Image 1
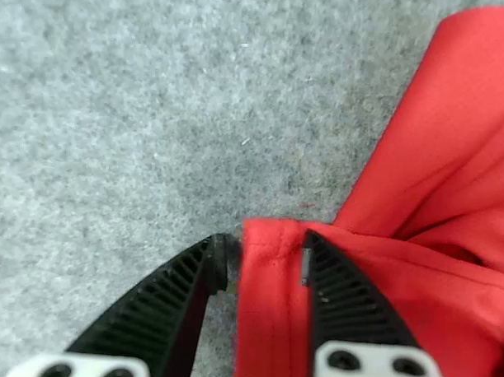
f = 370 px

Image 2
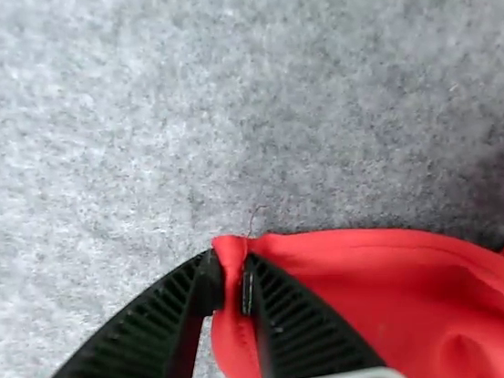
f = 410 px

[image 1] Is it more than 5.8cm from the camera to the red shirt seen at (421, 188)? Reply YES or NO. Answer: YES
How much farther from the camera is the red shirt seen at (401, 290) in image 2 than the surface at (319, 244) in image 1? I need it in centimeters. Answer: 2.6cm
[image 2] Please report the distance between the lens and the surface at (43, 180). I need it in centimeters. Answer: 13.4cm
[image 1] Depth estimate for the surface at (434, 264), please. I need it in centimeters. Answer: 11.8cm
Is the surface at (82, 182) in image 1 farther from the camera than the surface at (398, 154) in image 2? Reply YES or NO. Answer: NO
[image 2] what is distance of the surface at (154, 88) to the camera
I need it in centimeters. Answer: 12.5cm
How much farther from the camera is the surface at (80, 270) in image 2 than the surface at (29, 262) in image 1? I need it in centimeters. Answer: 3.2cm
